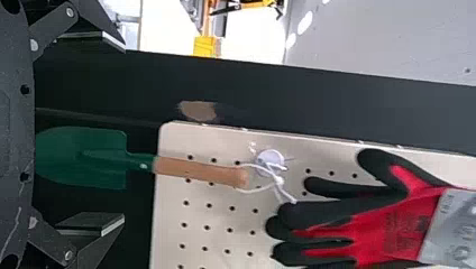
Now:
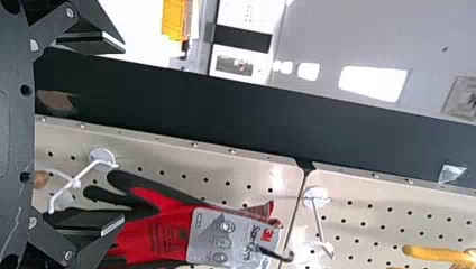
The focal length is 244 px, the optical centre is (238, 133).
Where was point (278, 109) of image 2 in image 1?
[431, 102]
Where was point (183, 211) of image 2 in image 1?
[428, 194]
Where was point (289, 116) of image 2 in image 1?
[442, 108]
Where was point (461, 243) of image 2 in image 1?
out of view
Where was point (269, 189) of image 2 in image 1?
hidden
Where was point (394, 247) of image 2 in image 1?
out of view
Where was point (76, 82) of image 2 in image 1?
[224, 90]
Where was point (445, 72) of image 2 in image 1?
out of view
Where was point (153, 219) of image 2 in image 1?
[395, 206]
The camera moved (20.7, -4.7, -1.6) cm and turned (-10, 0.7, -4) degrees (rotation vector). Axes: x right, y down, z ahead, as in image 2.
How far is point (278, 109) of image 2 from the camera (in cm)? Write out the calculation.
Match in image 1: (431, 102)
Lens distortion: small
With the camera's turn undone = (431, 102) rotated by (10, -0.7, 4) degrees = (436, 72)
Disparity in x = 436 - 278 = 158 px
Pixels from centre = 436 - 238 = 198 px
Depth = (focal length * move right - pixels from centre * move ahead) / disparity = (244 * 20.7 - 198 * (-1.6)) / 158 = (5050.8 - (-316.8)) / 158 = 5367.6 / 158 = 34.0 cm
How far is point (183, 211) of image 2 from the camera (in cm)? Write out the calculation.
Match in image 1: (428, 194)
Lens distortion: small
With the camera's turn undone = (428, 194) rotated by (10, -0.7, 4) degrees = (414, 162)
Disparity in x = 414 - 183 = 231 px
Pixels from centre = 414 - 238 = 176 px
Depth = (focal length * move right - pixels from centre * move ahead) / disparity = (244 * 20.7 - 176 * (-1.6)) / 231 = (5050.8 - (-281.6)) / 231 = 5332.4 / 231 = 23.1 cm
